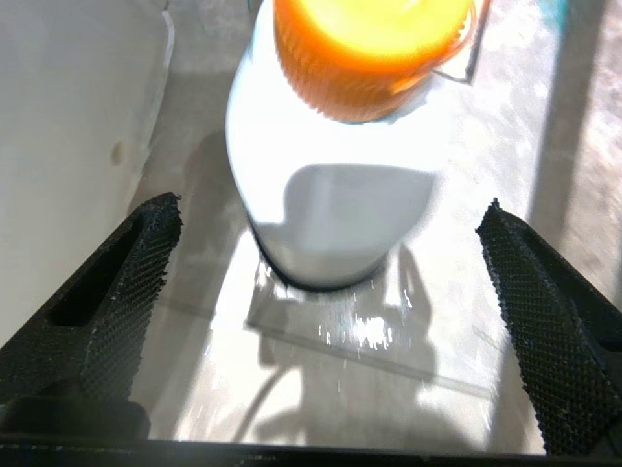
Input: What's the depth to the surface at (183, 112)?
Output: ~33.2 cm
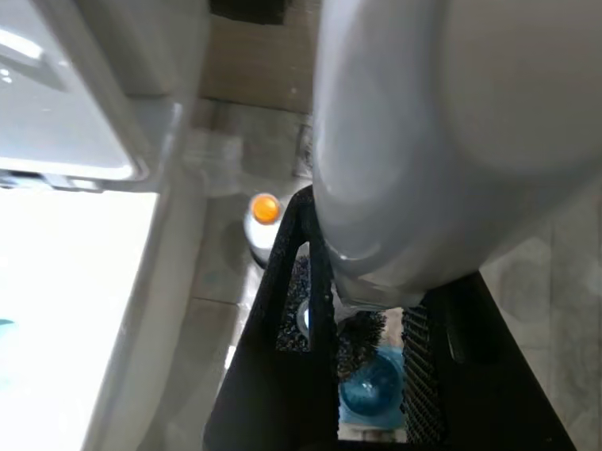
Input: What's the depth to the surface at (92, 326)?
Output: ~42.8 cm
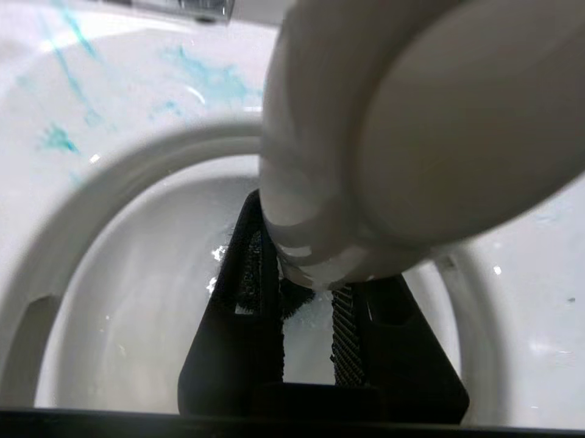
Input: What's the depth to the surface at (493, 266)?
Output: ~21.2 cm
